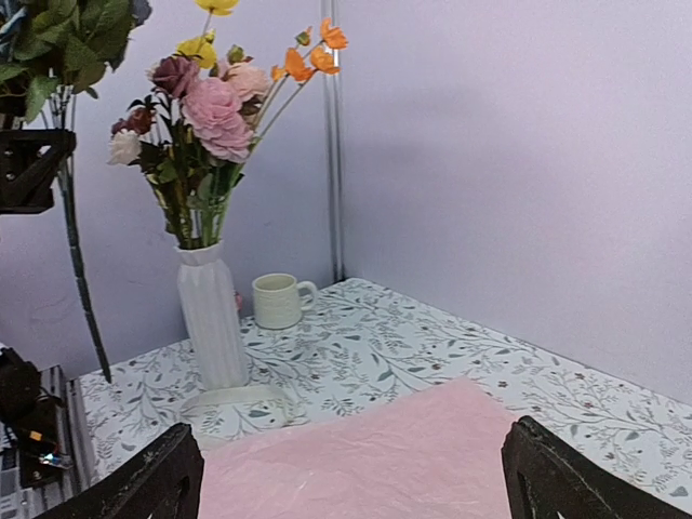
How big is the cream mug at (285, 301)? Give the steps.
Physical span ≈ 11.5 cm
Endpoints: (285, 274), (285, 328)
Span in pixels = 328 - 274 = 54 px
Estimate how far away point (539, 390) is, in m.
0.50
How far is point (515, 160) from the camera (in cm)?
56.4
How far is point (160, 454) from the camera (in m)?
0.07
